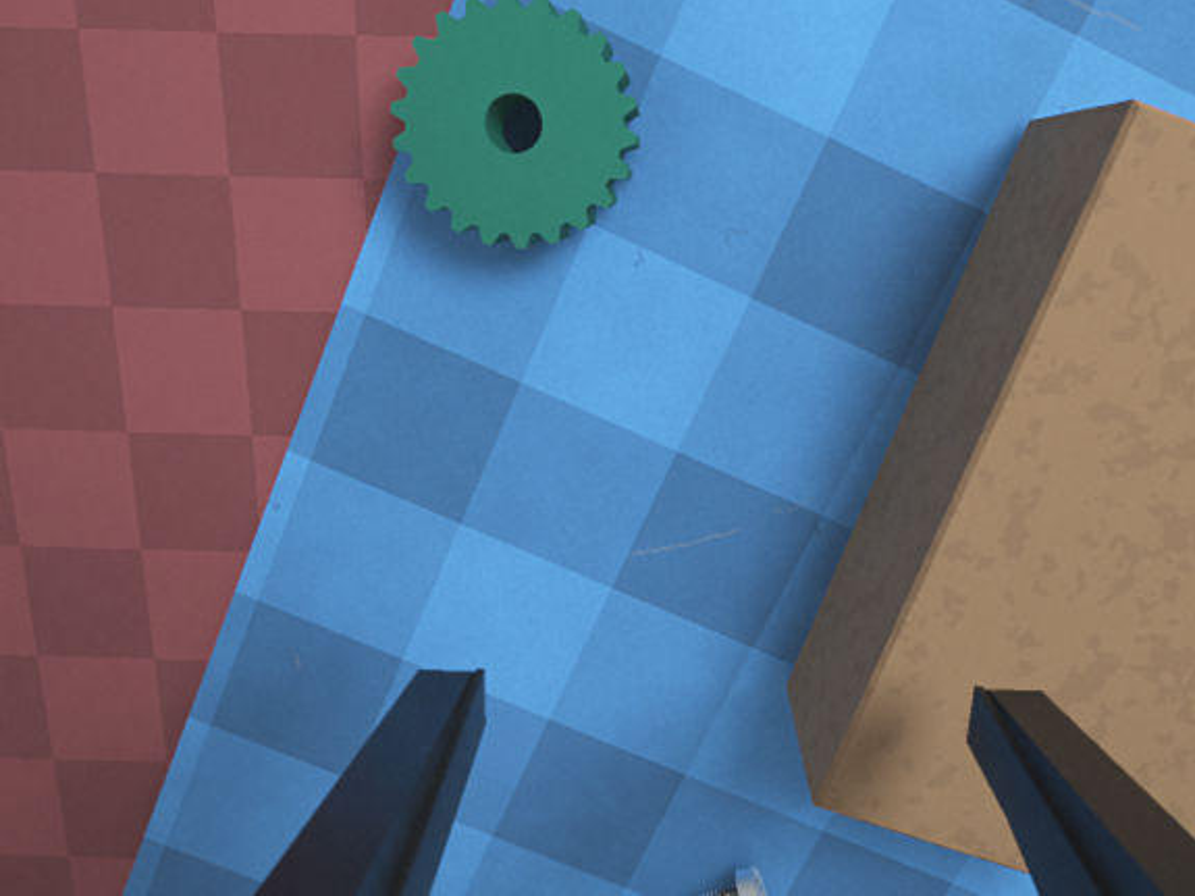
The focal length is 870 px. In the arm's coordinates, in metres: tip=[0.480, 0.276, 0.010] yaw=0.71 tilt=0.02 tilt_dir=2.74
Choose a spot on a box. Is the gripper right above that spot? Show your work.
Box: pixel (1096, 489)
Spot straight below the gripper: (711, 541)
Gap right in the picture ~ 0.051 m
Gap up in the picture ~ 0.024 m
Picture right, in the arm's axes = (cos(yaw), sin(yaw)) = (cos(0.71), sin(0.71)) = (0.758, 0.652)
Picture up, in the arm's axes = (-sin(yaw), cos(yaw)) = (-0.652, 0.758)
Move = gap right * picture right + gap up * picture up = 0.051 * (0.758, 0.652) + 0.024 * (-0.652, 0.758) = (0.023, 0.051) m
Goal = tip + move = (0.480, 0.276) + (0.023, 0.051) = (0.503, 0.327) m
Distance to move = sqrt(0.023**2 + 0.051**2) = 0.056 m
Lined up (within 0.02 m)? 0.056 >= 0.02, so no
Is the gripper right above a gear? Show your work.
Gear: pixel (476, 107)
Spot straight below the gripper: (711, 541)
Gap right in the picture ~ -0.039 m
Gap up in the picture ~ 0.073 m
Picture right, in the arm's axes = (cos(yaw), sin(yaw)) = (cos(0.71), sin(0.71)) = (0.758, 0.652)
Picture up, in the arm's axes = (-sin(yaw), cos(yaw)) = (-0.652, 0.758)
Move = gap right * picture right + gap up * picture up = -0.039 * (0.758, 0.652) + 0.073 * (-0.652, 0.758) = (-0.077, 0.030) m
Goal = tip + move = (0.480, 0.276) + (-0.077, 0.030) = (0.403, 0.306) m
Distance to move = sqrt((-0.077)**2 + 0.030**2) = 0.083 m
Lined up (within 0.02 m)? 0.083 >= 0.02, so no
